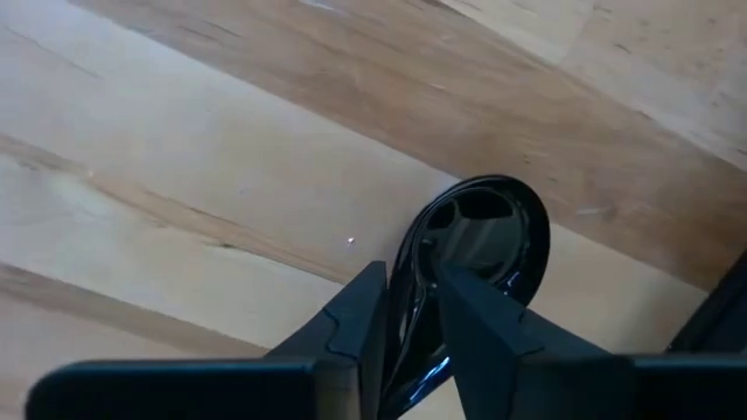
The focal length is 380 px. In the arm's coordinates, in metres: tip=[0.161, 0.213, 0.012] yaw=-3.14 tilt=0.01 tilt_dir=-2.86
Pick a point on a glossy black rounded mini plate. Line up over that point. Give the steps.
Glossy black rounded mini plate: pixel (481, 228)
Going straight down, the gripper lands at: (412, 251)
Error right in the image ≈ 0.024 m
Error up in the image ≈ 0.006 m
Image right, in the arm's axes = (cos(yaw), sin(yaw)) = (cos(-3.14), sin(-3.14)) = (-1.000, -0.002)
Image up, in the arm's axes = (-sin(yaw), cos(yaw)) = (0.002, -1.000)
Move = error right · image right + error up · image up = 0.024 · (-1.000, -0.002) + 0.006 · (0.002, -1.000) = (-0.024, -0.006) m
New position = tip + move = (0.161, 0.213) + (-0.024, -0.006) = (0.137, 0.207) m
Length of the move = √((-0.024)² + (-0.006)²) = 0.025 m
Already lined up (within 0.02 m)? 0.025 ≥ 0.02, so no
